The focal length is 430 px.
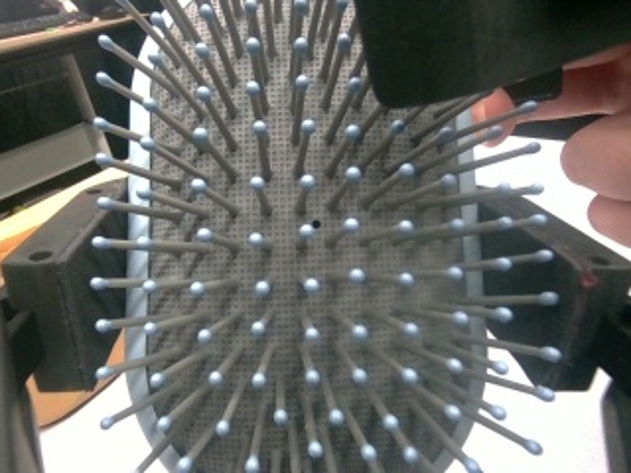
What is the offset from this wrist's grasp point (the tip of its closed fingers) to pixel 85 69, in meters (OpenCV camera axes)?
(-0.867, -0.629, 1.440)

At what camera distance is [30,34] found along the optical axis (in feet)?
3.820

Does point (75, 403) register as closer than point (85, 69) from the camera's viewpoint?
Yes

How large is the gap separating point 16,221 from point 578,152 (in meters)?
0.471

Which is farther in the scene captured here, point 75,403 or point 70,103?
point 70,103

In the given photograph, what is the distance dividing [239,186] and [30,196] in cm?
198.4

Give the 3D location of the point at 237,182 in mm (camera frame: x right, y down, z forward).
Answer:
(-19, -13, 102)

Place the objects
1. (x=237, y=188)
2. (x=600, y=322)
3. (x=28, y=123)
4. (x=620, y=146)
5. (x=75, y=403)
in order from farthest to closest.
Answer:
(x=28, y=123)
(x=75, y=403)
(x=620, y=146)
(x=237, y=188)
(x=600, y=322)

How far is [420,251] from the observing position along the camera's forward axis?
0.329 ft

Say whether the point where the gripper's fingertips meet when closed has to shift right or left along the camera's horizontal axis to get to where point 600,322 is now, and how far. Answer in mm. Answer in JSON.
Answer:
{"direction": "right", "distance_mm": 56}

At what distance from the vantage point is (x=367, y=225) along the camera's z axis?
101mm

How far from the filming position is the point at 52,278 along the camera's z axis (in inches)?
2.80

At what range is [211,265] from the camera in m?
0.097

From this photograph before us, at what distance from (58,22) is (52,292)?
5.262ft

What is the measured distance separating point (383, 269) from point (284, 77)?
0.168 feet

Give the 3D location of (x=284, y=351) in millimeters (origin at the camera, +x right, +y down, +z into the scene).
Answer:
(-7, 27, 99)

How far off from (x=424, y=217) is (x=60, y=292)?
0.251 feet

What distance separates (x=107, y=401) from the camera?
8.75 inches

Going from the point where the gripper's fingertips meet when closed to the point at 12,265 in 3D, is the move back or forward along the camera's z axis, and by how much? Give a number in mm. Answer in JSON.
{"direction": "back", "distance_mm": 37}

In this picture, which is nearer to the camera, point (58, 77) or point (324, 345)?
point (324, 345)

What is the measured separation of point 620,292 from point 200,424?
89mm

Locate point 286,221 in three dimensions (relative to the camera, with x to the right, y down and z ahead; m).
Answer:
(-0.007, -0.003, 0.100)

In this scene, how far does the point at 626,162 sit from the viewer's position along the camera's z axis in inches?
5.05

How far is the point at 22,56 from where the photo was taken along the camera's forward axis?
969 millimetres

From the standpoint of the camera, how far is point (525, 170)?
1.330 feet

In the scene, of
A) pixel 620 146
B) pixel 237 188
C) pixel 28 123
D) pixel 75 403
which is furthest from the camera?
pixel 28 123

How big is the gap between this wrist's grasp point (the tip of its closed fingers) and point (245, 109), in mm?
30
